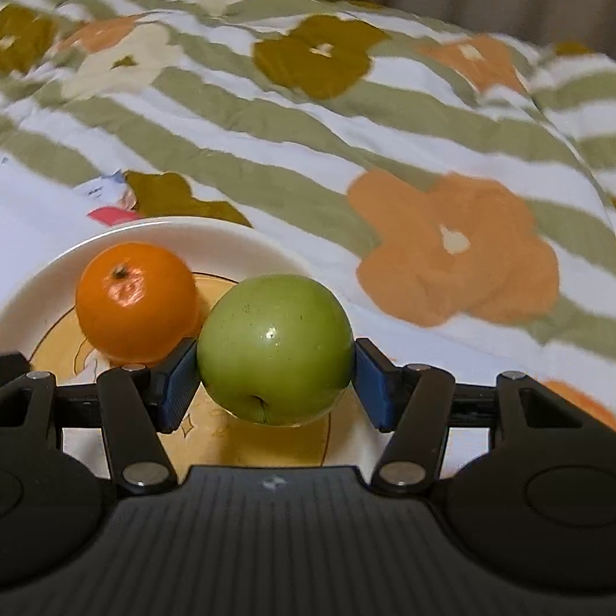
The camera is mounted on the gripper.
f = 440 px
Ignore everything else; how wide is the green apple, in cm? About 4.6 cm.
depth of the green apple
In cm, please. About 11.8 cm.
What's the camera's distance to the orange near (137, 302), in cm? About 18.4 cm.
